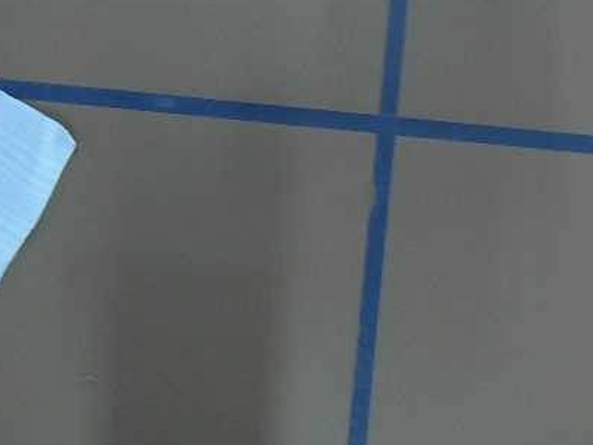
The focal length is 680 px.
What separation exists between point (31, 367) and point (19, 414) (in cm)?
2.6

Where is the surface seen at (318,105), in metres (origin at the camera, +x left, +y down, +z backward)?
(-0.012, -0.063, -0.369)

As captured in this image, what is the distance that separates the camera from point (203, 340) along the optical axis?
372mm

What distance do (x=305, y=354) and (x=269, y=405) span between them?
33mm

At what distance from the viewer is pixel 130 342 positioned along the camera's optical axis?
0.37 metres

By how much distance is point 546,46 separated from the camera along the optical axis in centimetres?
36.1

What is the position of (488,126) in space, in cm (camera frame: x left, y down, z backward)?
(-10.4, -5.2, -36.2)

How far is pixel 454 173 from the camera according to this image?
1.192 feet

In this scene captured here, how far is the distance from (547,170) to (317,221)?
0.13m

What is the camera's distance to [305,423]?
1.205ft

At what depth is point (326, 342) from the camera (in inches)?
14.45

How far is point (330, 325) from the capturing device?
1.204 ft

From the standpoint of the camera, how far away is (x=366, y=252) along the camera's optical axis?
1.201 ft

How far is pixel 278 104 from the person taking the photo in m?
0.37

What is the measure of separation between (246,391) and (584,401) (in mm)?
180

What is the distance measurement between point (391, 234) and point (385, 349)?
6.2 centimetres

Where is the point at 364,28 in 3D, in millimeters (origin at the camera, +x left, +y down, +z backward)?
(-37, -105, -368)

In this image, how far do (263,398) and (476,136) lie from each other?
0.593 feet
